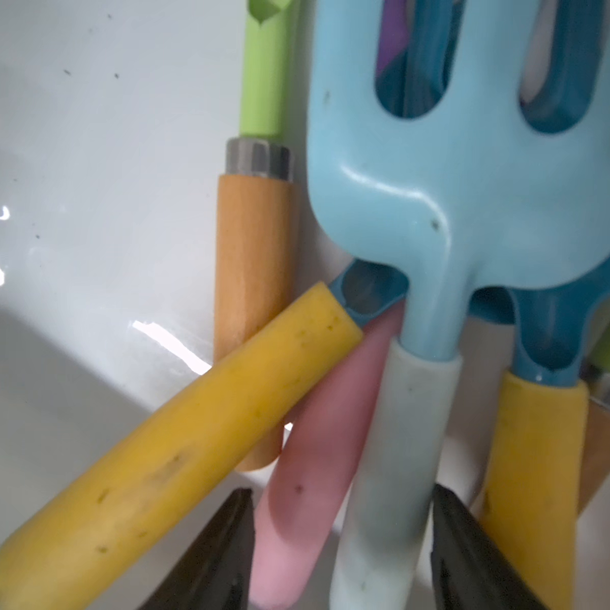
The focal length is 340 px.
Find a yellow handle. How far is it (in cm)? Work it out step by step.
Pixel: (84, 539)
Opposite edges: (141, 424), (204, 496)
Size in pixels = √((204 − 141)² + (496 − 424)²) = 96 px
Real size ≈ 2.1 cm
Depth = focal length × real size ÷ size in pixels = 340 × 2.1 ÷ 96 = 7.4 cm
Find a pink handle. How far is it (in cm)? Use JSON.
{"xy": [297, 509], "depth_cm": 10.0}
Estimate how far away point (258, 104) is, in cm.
8.8
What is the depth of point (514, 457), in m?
0.078
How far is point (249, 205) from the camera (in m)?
0.088
